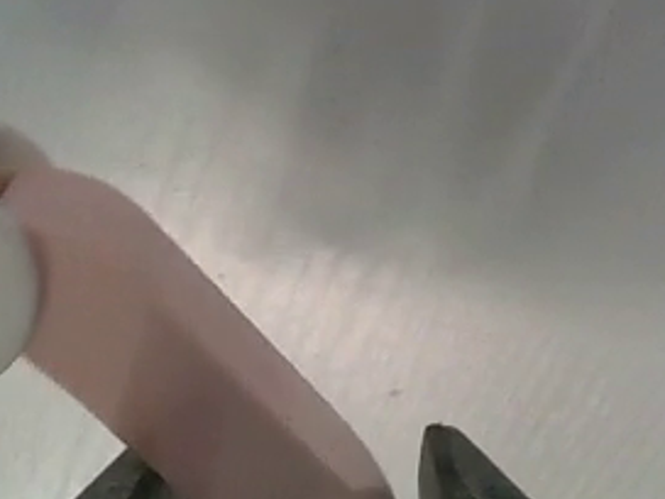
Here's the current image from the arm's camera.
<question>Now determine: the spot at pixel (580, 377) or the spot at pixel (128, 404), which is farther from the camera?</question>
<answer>spot at pixel (580, 377)</answer>
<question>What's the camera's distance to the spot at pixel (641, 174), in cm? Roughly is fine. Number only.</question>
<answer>16</answer>
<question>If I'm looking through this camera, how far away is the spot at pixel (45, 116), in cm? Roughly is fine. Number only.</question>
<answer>17</answer>
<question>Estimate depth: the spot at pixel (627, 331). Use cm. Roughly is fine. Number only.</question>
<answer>17</answer>
